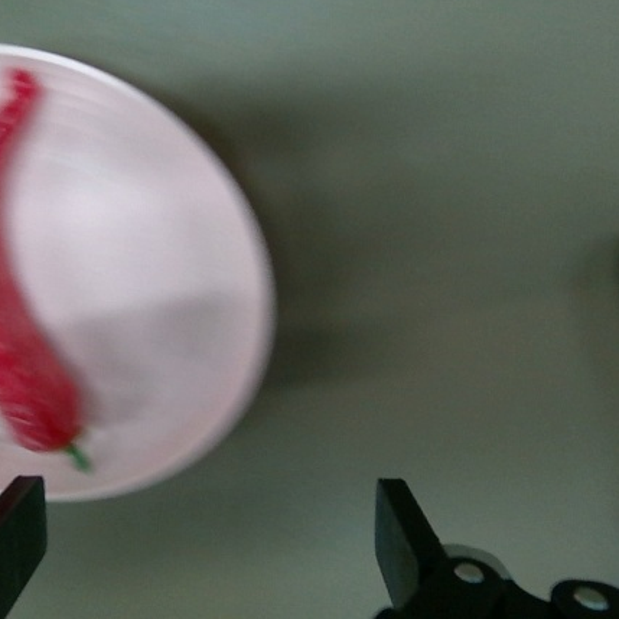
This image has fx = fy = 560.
Input: Which sideways error, right or left from the camera's view, does the gripper have when the chili at <0, 315> is the reference?
Output: Right
Input: Would the chili at <0, 315> be cut away before the middle if you cropped the photo bit by bit from its left side?
Output: Yes
